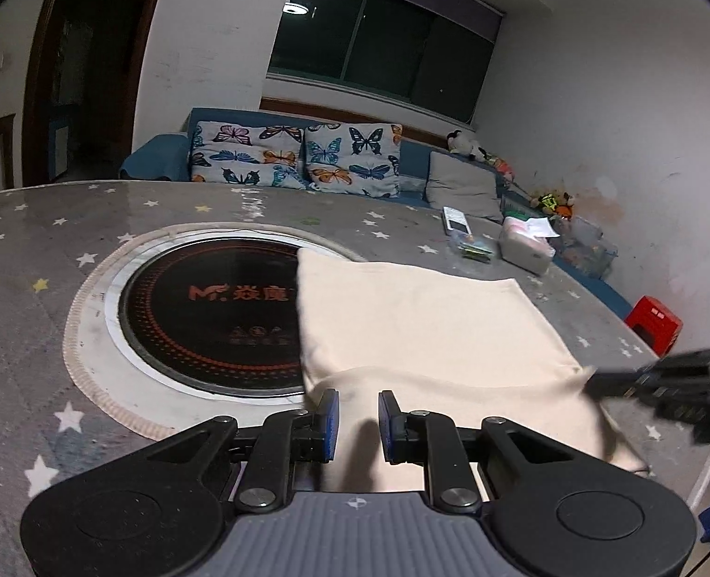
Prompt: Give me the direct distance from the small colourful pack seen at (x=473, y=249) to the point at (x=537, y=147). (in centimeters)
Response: 255.7 centimeters

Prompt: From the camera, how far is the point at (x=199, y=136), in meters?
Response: 1.634 meters

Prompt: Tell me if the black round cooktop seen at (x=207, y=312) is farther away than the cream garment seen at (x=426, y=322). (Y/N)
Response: N

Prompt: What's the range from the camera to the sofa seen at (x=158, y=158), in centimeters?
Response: 118.1 centimeters

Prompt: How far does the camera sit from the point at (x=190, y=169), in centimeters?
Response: 156.8 centimeters

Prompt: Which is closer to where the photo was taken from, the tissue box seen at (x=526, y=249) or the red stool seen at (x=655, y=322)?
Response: the tissue box

